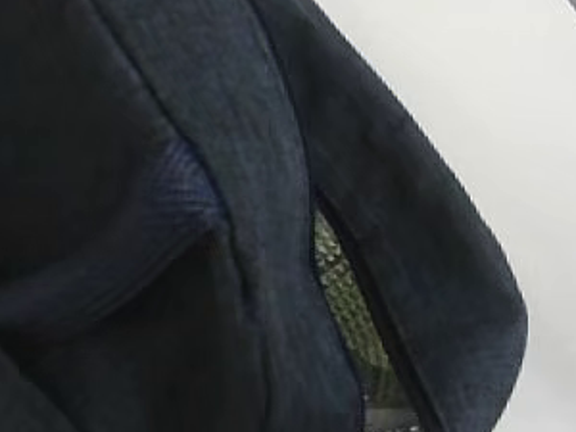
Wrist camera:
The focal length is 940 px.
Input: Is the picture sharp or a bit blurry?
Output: It's a bit blurry, with soft detail and dark, murky areas in the fabric.
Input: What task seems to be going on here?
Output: It may involve handling the dark fabric item, but the view is too close to tell the exact task.
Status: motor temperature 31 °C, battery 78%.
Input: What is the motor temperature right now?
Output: 31 °C
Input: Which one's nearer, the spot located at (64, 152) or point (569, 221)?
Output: spot located at (64, 152)
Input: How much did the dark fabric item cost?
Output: I can't tell its price from the photo.
